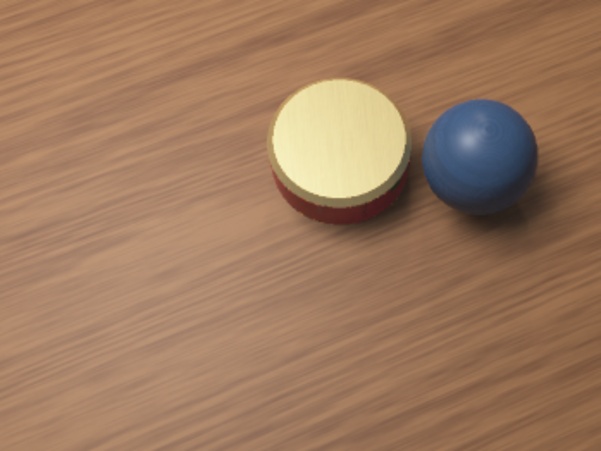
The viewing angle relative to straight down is 22°.
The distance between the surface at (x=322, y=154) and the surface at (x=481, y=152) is 9 centimetres.
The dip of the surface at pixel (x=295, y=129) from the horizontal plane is 0°.
